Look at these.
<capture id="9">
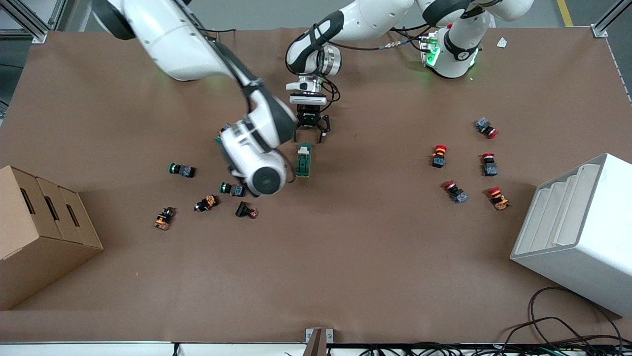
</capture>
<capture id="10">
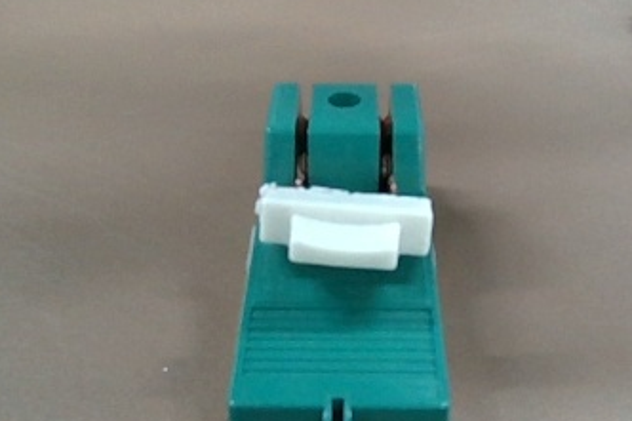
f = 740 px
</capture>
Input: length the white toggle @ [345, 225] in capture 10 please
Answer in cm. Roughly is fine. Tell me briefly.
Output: End to end, the white toggle @ [345, 225] in capture 10 spans about 4 centimeters.
